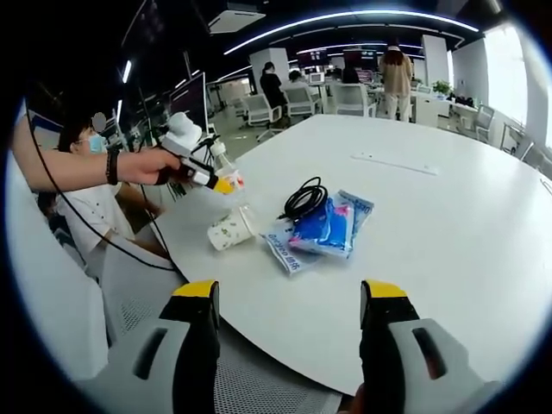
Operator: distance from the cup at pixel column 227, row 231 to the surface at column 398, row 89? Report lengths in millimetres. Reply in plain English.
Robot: Estimated: 2788 millimeters.
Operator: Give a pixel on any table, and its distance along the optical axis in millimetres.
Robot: column 431, row 216, 300 millimeters
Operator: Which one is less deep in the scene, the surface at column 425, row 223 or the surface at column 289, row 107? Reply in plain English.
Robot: The nearer one is the surface at column 425, row 223.
